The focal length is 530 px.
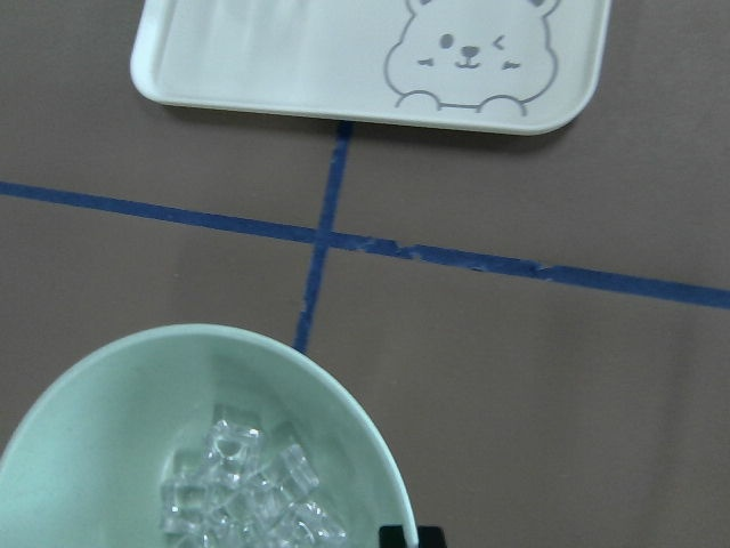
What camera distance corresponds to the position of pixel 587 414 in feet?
0.926

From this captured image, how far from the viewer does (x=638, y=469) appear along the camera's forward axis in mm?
273

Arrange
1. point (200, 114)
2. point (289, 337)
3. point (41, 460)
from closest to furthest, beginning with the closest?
1. point (41, 460)
2. point (289, 337)
3. point (200, 114)

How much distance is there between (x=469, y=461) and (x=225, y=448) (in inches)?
5.82

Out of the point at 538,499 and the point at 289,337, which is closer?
the point at 538,499

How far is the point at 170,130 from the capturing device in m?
0.375

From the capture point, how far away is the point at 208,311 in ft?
1.146

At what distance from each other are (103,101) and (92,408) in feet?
0.948

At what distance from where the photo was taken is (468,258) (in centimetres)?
30.9

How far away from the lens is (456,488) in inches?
11.61

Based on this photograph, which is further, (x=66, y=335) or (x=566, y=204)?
(x=66, y=335)

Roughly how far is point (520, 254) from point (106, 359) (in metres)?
0.218

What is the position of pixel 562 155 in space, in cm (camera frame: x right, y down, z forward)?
(11.3, -6.7, 30.3)

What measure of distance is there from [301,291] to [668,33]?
0.854 ft

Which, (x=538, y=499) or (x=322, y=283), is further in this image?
(x=322, y=283)

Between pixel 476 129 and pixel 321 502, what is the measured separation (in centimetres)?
21.9

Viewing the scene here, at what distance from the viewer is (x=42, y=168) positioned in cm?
40.2

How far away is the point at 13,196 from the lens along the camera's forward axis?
1.332ft

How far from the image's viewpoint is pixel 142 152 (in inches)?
14.95

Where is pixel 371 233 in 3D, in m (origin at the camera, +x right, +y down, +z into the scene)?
(0.003, -0.024, 0.327)

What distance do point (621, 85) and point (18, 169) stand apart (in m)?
0.429

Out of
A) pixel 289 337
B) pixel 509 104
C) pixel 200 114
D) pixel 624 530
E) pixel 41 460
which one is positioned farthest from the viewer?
pixel 200 114

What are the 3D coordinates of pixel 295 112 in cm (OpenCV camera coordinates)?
(-4.5, -10.3, 33.9)
